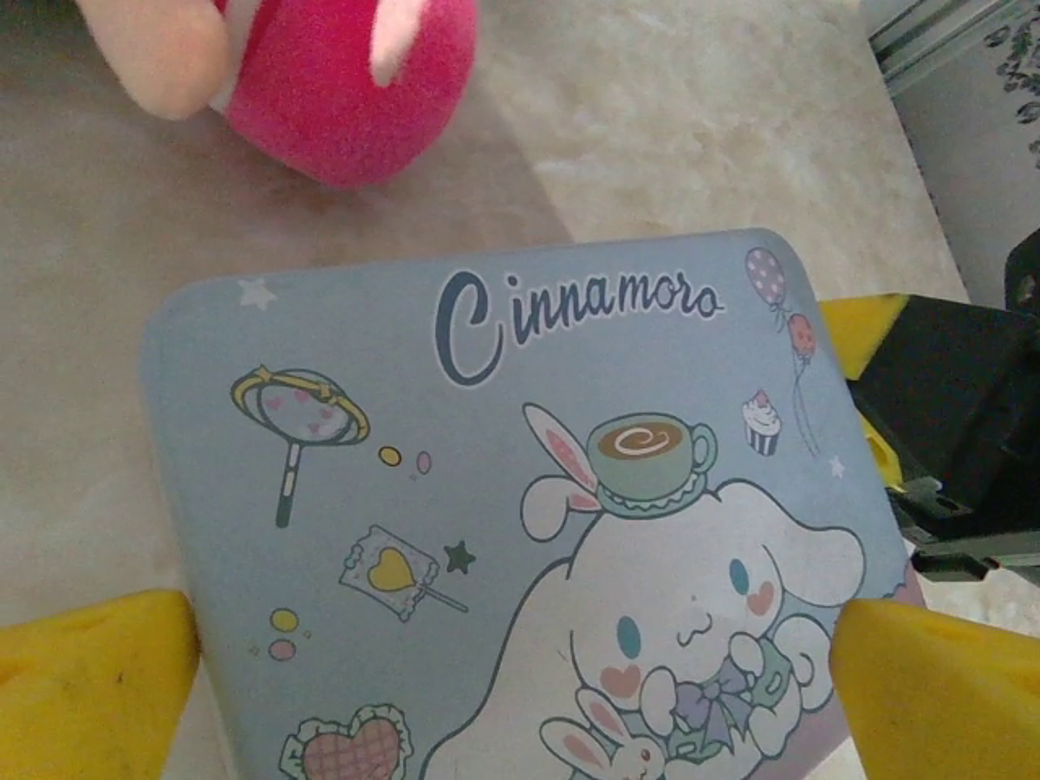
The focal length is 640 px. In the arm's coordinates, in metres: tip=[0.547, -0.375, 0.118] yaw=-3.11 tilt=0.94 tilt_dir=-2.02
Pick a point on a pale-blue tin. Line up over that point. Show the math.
Pale-blue tin: at (489, 489)
Where the gripper would land: (456, 627)
Gap right in the picture ≈ 0.005 m
Gap up in the picture ≈ 0.024 m
Picture right, in the arm's axes = (cos(yaw), sin(yaw)) = (cos(-3.11), sin(-3.11)) = (-1.000, -0.032)
Picture up, in the arm's axes = (-sin(yaw), cos(yaw)) = (0.032, -1.000)
Move = gap right × picture right + gap up × picture up = 0.005 × (-1.000, -0.032) + 0.024 × (0.032, -1.000) = (-0.004, -0.024) m
New position = tip + move = (0.547, -0.375) + (-0.004, -0.024) = (0.543, -0.399) m
Length of the move = √((-0.004)² + (-0.024)²) = 0.024 m
Lined up before the move (within 0.02 m)? 0.024 ≥ 0.02, so no
